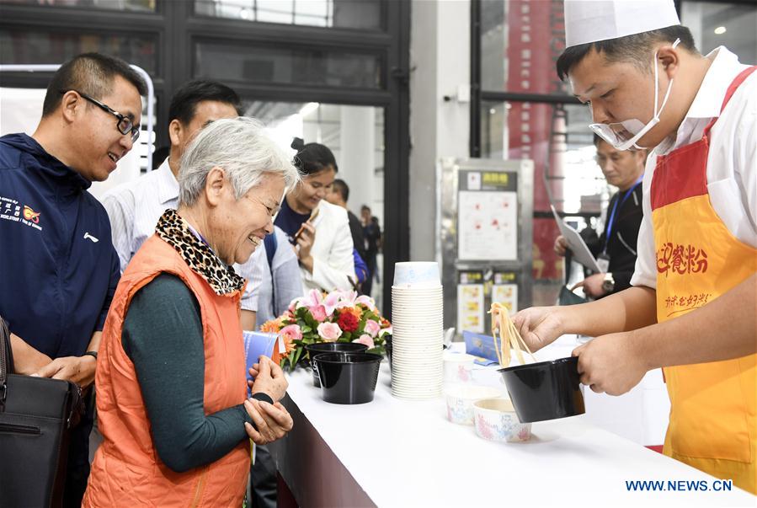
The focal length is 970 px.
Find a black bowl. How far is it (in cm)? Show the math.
Pixel: (545, 389)
Endpoints: (507, 388), (580, 390)
Size in the image = √((580 − 507)² + (390 − 388)²) = 73 px
Actual size ≈ 13.1 cm
Depth = focal length × actual size ÷ size in the image = 970 × 13.1 ÷ 73 = 174.1 cm
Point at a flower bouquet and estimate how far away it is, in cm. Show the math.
Pixel: (329, 323)
Endpoints: (262, 329), (388, 321)
Size in the image = √((388 − 262)² + (329 − 321)²) = 126 px
Actual size ≈ 31.5 cm
Depth = focal length × actual size ÷ size in the image = 970 × 31.5 ÷ 126 = 242.5 cm
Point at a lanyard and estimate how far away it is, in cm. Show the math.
Pixel: (615, 209)
Endpoints: (604, 252), (642, 173)
Size in the image = √((642 − 604)² + (252 − 173)²) = 88 px
Actual size ≈ 30.1 cm
Depth = focal length × actual size ÷ size in the image = 970 × 30.1 ÷ 88 = 331.8 cm
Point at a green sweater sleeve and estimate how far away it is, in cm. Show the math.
Pixel: (177, 376)
Endpoints: (150, 282), (204, 464)
Size in the image = √((204 − 150)² + (464 − 282)²) = 190 px
Actual size ≈ 34.5 cm
Depth = focal length × actual size ÷ size in the image = 970 × 34.5 ÷ 190 = 176.1 cm
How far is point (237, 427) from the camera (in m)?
1.857
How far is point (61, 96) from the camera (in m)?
2.341
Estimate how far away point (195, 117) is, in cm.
276.1
